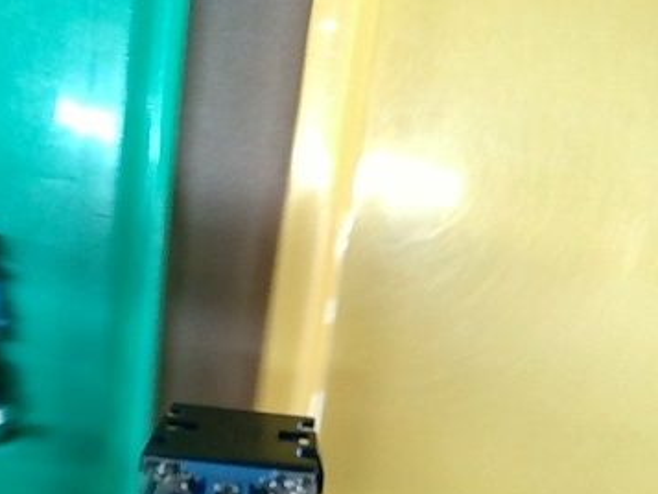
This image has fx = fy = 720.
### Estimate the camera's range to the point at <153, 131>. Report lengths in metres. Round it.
0.23 m.

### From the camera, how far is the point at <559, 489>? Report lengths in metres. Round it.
0.28 m.

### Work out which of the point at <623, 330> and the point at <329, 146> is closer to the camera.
The point at <329, 146>.

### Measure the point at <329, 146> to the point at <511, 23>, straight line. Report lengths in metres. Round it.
0.08 m.

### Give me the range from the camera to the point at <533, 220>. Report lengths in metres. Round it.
0.27 m.

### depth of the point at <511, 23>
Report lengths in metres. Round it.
0.26 m.

